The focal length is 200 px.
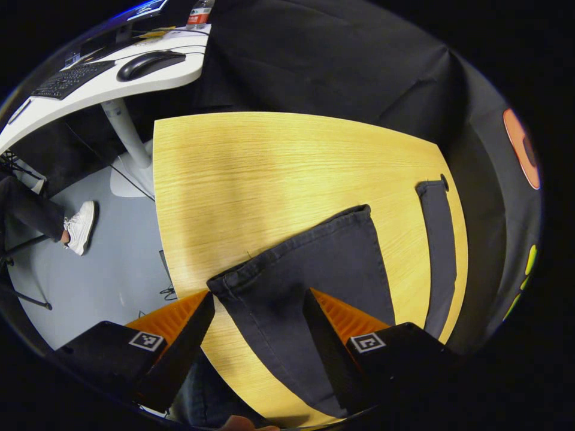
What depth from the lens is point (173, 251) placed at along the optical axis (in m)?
0.124

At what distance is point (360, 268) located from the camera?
17.3 centimetres

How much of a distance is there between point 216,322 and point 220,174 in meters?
0.142

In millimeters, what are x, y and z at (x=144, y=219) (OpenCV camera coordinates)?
(-719, 19, 769)

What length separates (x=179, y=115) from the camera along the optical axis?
673mm

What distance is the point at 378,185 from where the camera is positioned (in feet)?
0.746

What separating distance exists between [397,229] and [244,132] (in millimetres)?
224

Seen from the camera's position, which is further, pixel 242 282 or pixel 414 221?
pixel 414 221

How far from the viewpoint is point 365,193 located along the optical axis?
0.700ft

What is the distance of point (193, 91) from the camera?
0.578 meters

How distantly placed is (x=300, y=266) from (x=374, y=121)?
75.3 centimetres

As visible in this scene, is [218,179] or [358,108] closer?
[218,179]

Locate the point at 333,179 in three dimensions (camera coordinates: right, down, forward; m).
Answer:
(0.050, -0.044, 0.199)

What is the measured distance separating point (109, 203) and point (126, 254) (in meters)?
0.327

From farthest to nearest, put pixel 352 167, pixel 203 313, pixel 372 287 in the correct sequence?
pixel 352 167, pixel 372 287, pixel 203 313

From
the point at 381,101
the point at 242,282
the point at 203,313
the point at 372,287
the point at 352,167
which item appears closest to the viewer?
the point at 203,313

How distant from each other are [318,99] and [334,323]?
0.755 meters

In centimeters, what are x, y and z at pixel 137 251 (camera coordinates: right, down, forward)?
(-73.9, 20.5, 72.1)

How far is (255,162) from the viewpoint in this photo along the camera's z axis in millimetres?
171

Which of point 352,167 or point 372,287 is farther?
point 352,167

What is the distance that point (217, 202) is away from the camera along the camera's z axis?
0.147m

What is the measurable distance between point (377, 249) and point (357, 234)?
35 mm

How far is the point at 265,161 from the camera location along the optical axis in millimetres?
175
